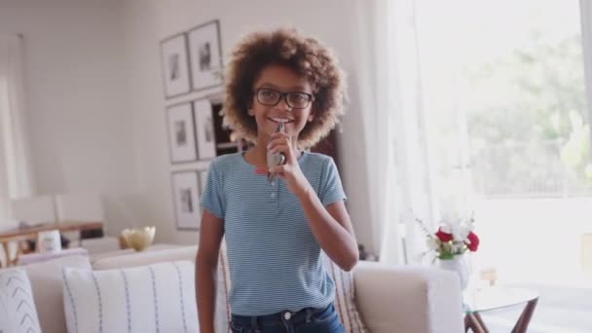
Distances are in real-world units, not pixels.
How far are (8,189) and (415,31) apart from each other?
12.5 feet

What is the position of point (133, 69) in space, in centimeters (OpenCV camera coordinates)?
(-153, -91, 636)

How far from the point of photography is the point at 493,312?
13.3 ft

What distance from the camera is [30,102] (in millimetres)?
5922

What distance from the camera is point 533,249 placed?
231 inches

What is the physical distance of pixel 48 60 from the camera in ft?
19.9

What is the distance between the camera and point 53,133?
19.8 feet

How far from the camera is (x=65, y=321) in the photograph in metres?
2.50

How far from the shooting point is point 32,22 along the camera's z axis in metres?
5.98

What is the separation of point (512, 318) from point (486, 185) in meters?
3.82

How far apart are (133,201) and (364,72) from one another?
10.9ft

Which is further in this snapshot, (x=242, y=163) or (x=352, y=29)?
(x=352, y=29)

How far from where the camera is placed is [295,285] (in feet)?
3.91

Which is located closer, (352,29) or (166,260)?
(166,260)

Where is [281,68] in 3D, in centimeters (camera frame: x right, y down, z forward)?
(-3, -19, 128)

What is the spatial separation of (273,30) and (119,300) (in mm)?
1440

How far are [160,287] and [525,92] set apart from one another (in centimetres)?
636

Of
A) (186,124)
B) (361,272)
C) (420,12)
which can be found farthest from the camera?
(186,124)

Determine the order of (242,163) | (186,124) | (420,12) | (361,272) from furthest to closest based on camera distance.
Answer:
(186,124)
(420,12)
(361,272)
(242,163)

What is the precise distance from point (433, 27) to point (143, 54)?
335 cm

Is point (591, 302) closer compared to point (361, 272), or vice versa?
point (361, 272)

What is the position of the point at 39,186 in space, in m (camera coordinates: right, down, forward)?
(-2.27, 0.18, 5.96)

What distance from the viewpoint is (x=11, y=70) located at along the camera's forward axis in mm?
5770
